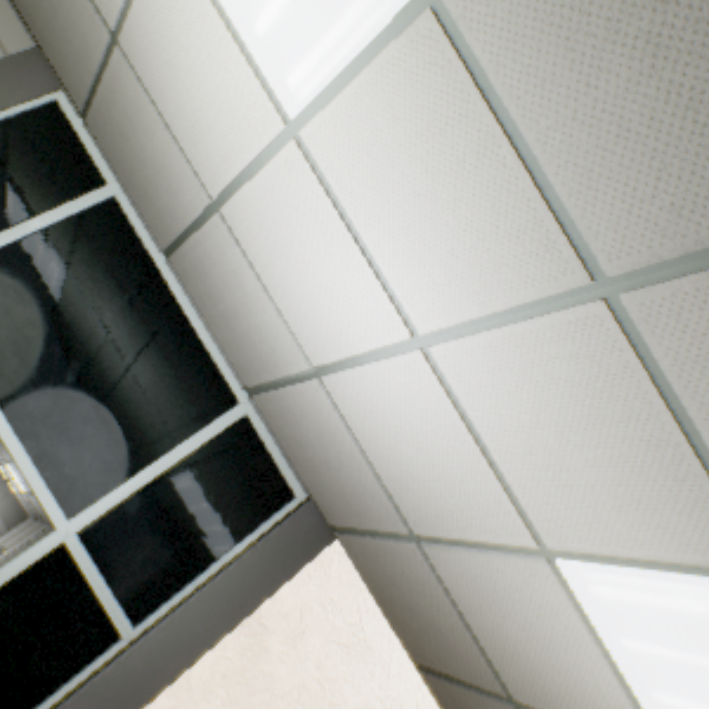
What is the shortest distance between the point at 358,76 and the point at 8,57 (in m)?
2.99

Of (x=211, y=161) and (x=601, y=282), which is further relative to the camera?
(x=211, y=161)

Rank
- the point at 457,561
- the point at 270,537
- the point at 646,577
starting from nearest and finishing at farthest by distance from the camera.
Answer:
the point at 646,577
the point at 457,561
the point at 270,537

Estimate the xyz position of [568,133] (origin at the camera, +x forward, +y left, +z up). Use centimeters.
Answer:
(199, -58, 61)

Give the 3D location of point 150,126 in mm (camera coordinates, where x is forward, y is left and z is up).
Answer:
(3880, 1087, 1227)

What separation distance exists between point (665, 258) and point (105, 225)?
11.7 ft

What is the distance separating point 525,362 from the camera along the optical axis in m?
2.65

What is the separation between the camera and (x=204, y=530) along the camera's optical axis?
4.67 metres

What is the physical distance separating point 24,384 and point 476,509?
2.58m

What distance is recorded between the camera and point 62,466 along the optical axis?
4341mm

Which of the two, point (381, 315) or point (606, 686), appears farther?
point (606, 686)

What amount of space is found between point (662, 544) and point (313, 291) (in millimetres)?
1756

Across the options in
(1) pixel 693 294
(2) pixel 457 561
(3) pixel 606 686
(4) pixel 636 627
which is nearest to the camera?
(1) pixel 693 294

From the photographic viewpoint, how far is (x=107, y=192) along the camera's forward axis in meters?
4.61

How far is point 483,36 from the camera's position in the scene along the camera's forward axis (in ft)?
6.60

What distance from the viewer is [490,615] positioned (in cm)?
390

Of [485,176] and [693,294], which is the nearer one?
[693,294]

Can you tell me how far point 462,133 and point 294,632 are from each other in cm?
346

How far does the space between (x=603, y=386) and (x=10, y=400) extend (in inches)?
128

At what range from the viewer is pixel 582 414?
258 cm

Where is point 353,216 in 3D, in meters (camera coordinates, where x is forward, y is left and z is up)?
(2.95, 0.00, 0.56)

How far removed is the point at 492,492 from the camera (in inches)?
129

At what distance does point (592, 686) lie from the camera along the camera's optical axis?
3.52 m
